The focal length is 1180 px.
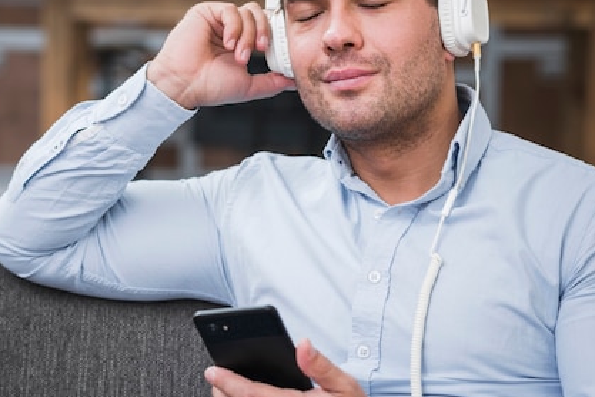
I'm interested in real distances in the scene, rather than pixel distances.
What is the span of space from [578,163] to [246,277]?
0.38 m

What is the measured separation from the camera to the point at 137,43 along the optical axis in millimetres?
5394

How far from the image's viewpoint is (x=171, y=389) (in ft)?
4.31

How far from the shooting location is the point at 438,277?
3.90 feet

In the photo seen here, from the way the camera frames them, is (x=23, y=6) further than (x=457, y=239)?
Yes

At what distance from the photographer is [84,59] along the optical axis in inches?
165

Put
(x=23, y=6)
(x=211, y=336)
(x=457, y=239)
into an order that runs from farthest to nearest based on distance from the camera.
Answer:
(x=23, y=6), (x=457, y=239), (x=211, y=336)

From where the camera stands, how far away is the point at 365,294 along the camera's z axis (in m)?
1.21

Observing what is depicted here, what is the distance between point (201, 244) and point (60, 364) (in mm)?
207

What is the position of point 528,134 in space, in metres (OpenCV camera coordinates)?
(1.12, -0.31, 5.72)

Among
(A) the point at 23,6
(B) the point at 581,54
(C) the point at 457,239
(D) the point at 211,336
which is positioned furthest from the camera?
(A) the point at 23,6

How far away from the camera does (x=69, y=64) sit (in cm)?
395

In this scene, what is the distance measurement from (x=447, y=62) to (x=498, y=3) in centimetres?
283

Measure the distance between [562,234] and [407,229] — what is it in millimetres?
164

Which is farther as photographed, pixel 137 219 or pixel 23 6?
pixel 23 6

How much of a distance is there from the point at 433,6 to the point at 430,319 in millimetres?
353

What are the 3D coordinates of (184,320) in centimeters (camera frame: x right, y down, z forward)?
(-13, 14, 135)

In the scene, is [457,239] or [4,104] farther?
[4,104]

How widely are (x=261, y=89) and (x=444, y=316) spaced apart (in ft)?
1.35

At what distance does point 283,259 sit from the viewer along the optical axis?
1.28 m

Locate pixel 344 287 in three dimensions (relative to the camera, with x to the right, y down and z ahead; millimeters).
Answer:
(50, 94, 1243)

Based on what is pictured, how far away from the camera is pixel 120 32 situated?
5.63 meters

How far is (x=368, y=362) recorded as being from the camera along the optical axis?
3.93ft
